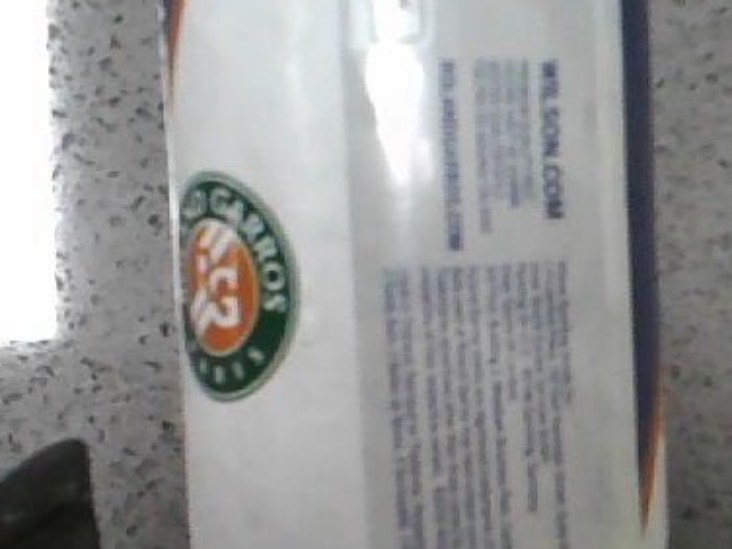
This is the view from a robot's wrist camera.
<question>How much farther away does the point at (707,121) sit than the point at (259,207) in meters?</question>
<answer>0.086 metres</answer>
<question>Is it the point at (625,548) or the point at (53,76) that's closer to the camera?</question>
<answer>The point at (625,548)</answer>
<question>Find the real distance, not the image one, between the point at (53,76) and the point at (625,548). (in meters)</question>
<answer>0.127 metres</answer>
<question>How far away from the viewer does the point at (244,275) sit in meters?</question>
<answer>0.116 metres</answer>
<question>What's the range from the camera to the point at (604,402) in meters?</question>
<answer>0.119 metres</answer>
<question>Depth to the point at (561,250), please. (in meters)</question>
<answer>0.116 metres</answer>
